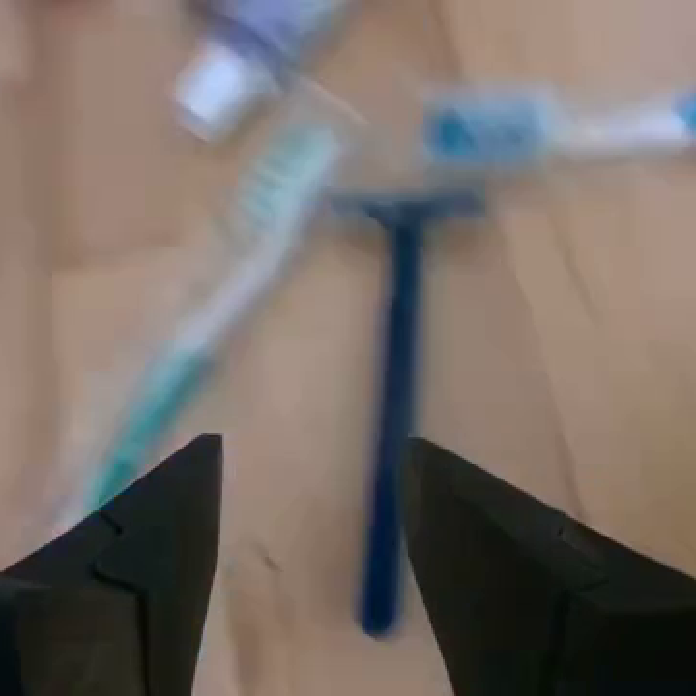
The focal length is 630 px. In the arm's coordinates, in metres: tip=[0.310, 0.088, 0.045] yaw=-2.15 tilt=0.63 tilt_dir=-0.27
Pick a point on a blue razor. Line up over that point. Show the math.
Blue razor: pixel (395, 395)
Where the gripper would land: (351, 474)
Offset right in the image: about 0.012 m
Offset up in the image: about 0.020 m
Image right, in the arm's axes = (cos(yaw), sin(yaw)) = (cos(-2.15), sin(-2.15)) = (-0.547, -0.837)
Image up, in the arm's axes = (-sin(yaw), cos(yaw)) = (0.837, -0.547)
Move = offset right * image right + offset up * image up = 0.012 * (-0.547, -0.837) + 0.020 * (0.837, -0.547) = (0.010, -0.021) m
Goal = tip + move = (0.310, 0.088) + (0.010, -0.021) = (0.320, 0.067) m
Distance to move = sqrt(0.010^2 + (-0.021)^2) = 0.023 m
Lined up already (within 0.02 m)? 0.023 >= 0.02, so no
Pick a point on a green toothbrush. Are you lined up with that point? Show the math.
Green toothbrush: pixel (207, 318)
Where the gripper would land: (351, 474)
Offset right in the image: about -0.040 m
Offset up in the image: about 0.044 m
Image right, in the arm's axes = (cos(yaw), sin(yaw)) = (cos(-2.15), sin(-2.15)) = (-0.547, -0.837)
Image up, in the arm's axes = (-sin(yaw), cos(yaw)) = (0.837, -0.547)
Move = offset right * image right + offset up * image up = -0.040 * (-0.547, -0.837) + 0.044 * (0.837, -0.547) = (0.059, 0.009) m
Goal = tip + move = (0.310, 0.088) + (0.059, 0.009) = (0.369, 0.097) m
Distance to move = sqrt(0.059^2 + 0.009^2) = 0.060 m
Lined up (within 0.02 m)? 0.060 >= 0.02, so no
